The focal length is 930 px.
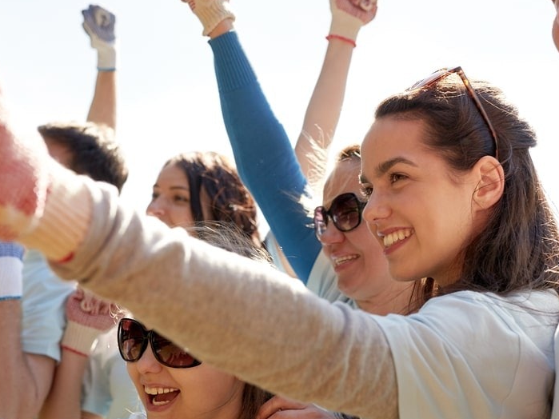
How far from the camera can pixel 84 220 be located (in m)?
1.17

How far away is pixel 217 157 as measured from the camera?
3.77 meters

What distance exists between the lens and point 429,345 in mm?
1496

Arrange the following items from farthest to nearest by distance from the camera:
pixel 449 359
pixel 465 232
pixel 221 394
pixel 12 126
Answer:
pixel 221 394 > pixel 465 232 > pixel 449 359 > pixel 12 126

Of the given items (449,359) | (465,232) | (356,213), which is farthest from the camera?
(356,213)

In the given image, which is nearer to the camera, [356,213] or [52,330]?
[356,213]

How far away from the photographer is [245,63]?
3.40m

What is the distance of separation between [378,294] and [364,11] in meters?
1.56

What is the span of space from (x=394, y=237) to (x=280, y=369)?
82cm

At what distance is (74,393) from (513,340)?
2.43 meters

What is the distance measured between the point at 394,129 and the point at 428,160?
0.12 meters

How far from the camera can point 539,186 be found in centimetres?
226

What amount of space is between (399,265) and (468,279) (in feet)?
0.50

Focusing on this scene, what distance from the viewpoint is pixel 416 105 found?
2170 millimetres

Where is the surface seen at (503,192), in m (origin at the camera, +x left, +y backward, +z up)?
(-0.52, -2.15, 0.04)

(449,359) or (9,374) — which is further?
(9,374)

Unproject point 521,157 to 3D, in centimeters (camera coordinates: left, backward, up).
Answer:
(-59, -225, 13)

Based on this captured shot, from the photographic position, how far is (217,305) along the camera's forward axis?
1229mm

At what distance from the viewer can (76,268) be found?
118 cm

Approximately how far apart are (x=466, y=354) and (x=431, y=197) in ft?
1.83

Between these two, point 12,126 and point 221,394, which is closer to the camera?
point 12,126

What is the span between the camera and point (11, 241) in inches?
45.8

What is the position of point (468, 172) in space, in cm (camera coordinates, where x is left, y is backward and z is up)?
(-43, -210, 8)
